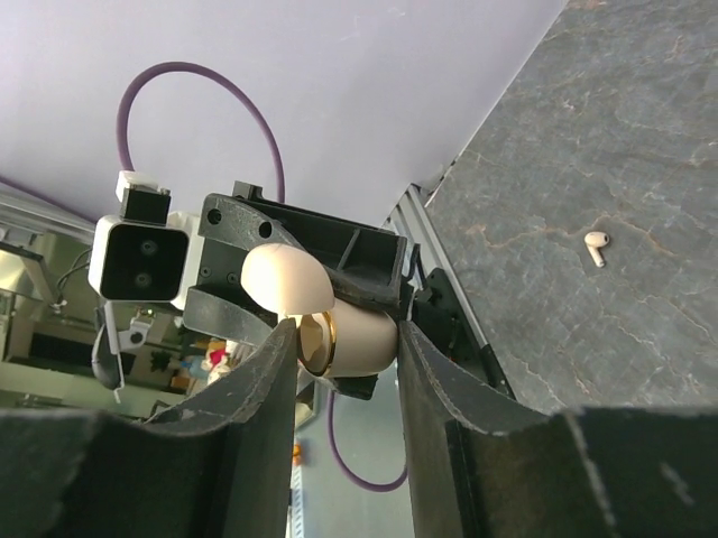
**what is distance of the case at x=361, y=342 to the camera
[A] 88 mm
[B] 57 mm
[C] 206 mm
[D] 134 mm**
D

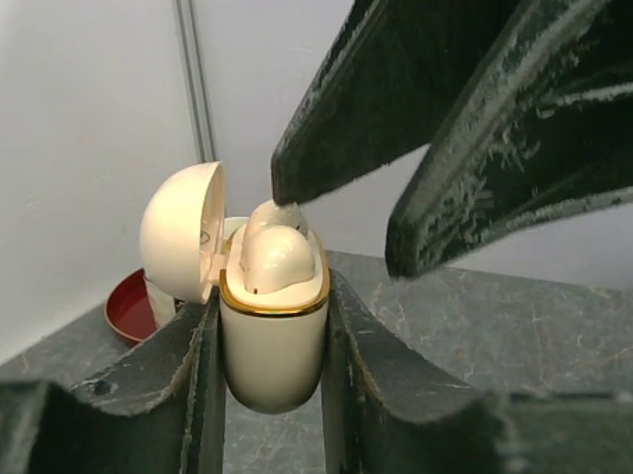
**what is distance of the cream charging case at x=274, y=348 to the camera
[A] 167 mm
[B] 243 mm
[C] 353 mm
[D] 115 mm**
D

